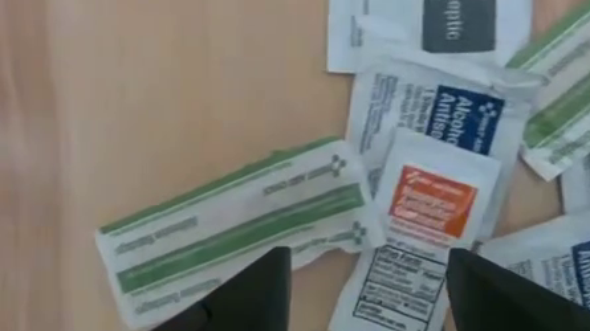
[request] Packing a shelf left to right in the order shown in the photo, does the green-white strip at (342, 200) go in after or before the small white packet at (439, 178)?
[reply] Before.
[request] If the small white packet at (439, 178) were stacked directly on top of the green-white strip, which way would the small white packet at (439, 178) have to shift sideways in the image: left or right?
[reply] Left.
